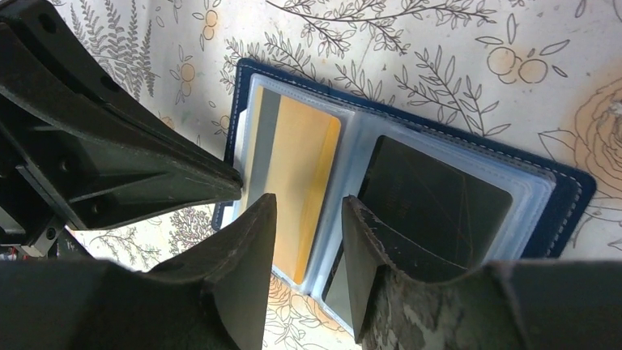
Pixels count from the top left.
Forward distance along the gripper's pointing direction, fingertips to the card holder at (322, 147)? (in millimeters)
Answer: 21mm from the fingertips.
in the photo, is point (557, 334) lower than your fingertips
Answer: Yes.
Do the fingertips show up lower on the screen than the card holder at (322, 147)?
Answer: Yes.
